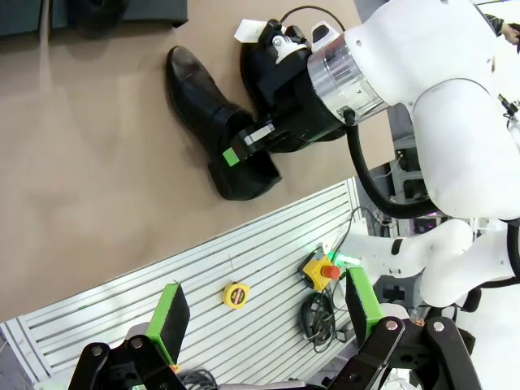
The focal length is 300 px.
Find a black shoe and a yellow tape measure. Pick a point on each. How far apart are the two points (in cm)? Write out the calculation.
Black shoe: at (199, 103), depth ≈ 41.8 cm
Yellow tape measure: at (236, 292), depth ≈ 66.4 cm
Gap in the image plane ≈ 35.9 cm
Depth gap = 66.4 - 41.8 = 24.6 cm
Straight-line distance = √(gap in the image plane² + depth gap²) = √(35.9² + 24.6²) = 43.5 cm
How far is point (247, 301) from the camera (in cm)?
70.4
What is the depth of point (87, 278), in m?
0.364
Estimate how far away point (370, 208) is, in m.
2.415
